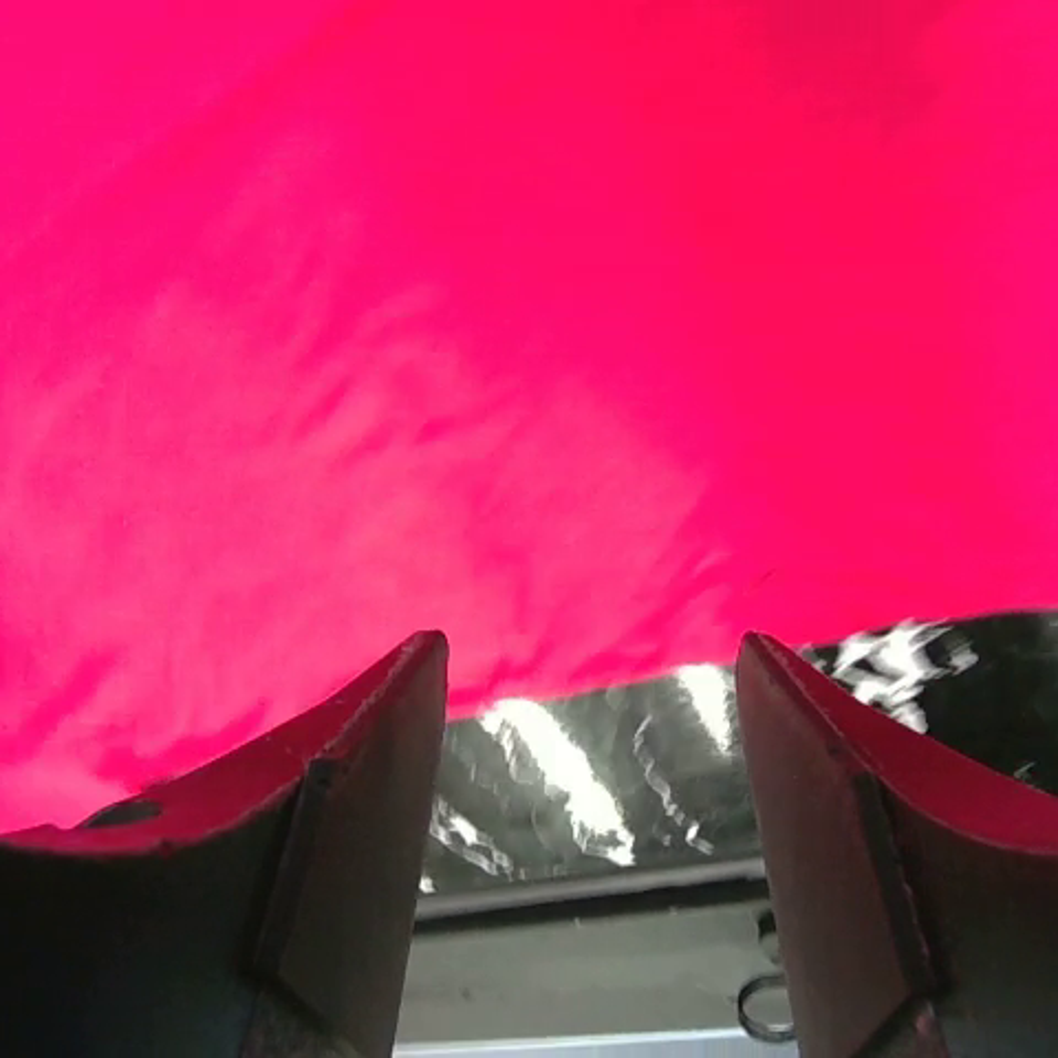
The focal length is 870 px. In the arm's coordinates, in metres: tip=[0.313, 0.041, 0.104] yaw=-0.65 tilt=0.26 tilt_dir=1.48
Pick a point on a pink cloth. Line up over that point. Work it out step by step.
Pink cloth: pixel (594, 340)
Where the gripper would land: (644, 390)
Gap right in the image ~ -0.013 m
Gap up in the image ~ 0.014 m
Image right, in the arm's axes = (cos(yaw), sin(yaw)) = (cos(-0.65), sin(-0.65)) = (0.796, -0.605)
Image up, in the arm's axes = (-sin(yaw), cos(yaw)) = (0.605, 0.796)
Move = gap right * image right + gap up * image up = -0.013 * (0.796, -0.605) + 0.014 * (0.605, 0.796) = (-0.002, 0.019) m
Target = tip + move = (0.313, 0.041) + (-0.002, 0.019) = (0.311, 0.060) m
Length of the move = sqrt((-0.002)**2 + 0.019**2) = 0.019 m
Lined up before the move (within 0.02 m)? 0.019 < 0.02, so yes
